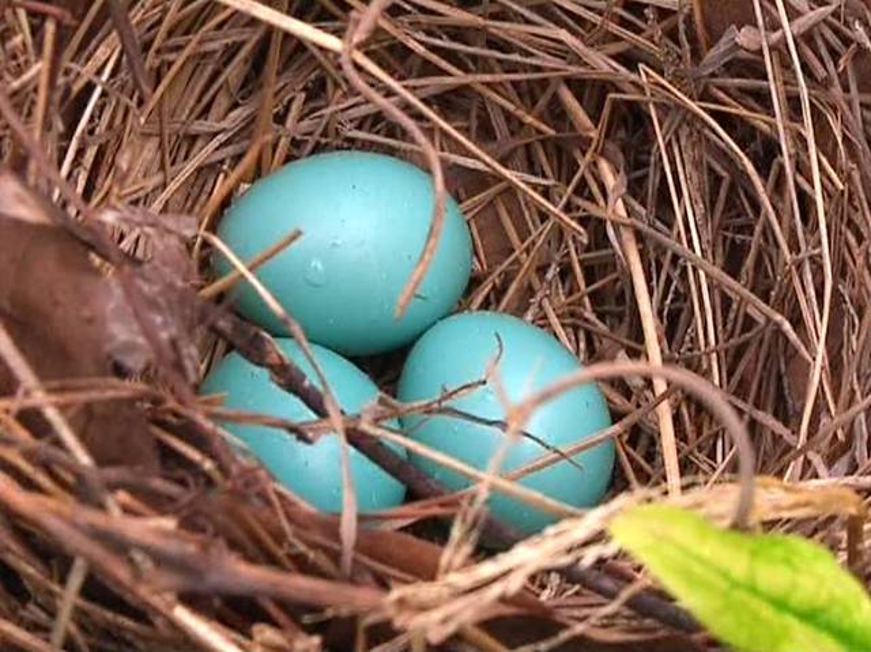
(1) Is the turquoise eggshell at (x=349, y=249)'s width under 2 in?
Solution: yes
